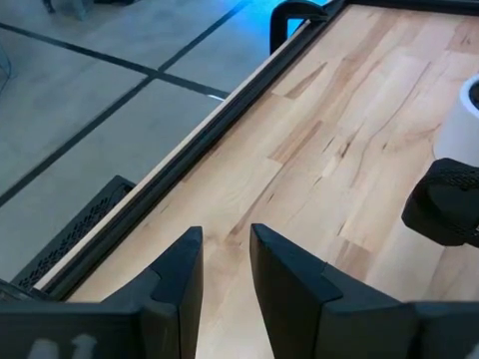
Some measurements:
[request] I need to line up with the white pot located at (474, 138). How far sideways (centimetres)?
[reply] Right by 24.9 cm.
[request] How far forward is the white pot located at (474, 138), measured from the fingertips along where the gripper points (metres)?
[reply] 0.198 m.
